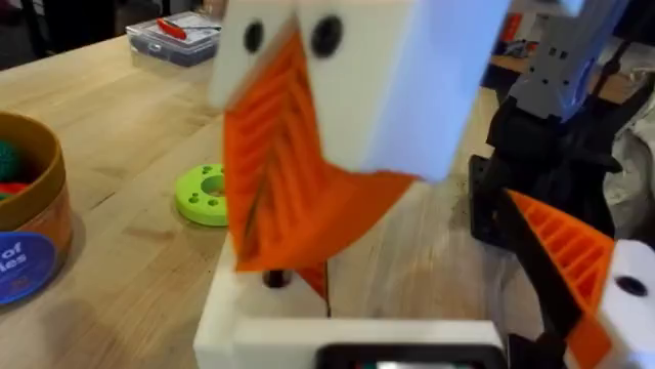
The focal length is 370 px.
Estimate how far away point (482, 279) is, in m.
0.389
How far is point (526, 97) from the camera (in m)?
0.409
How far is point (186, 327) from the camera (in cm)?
29.0
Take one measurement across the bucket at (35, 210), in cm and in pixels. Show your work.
Real span ~ 13.1 cm
Opposite edges: (36, 121), (36, 290)
Span in the image = 290 - 121 = 169 px
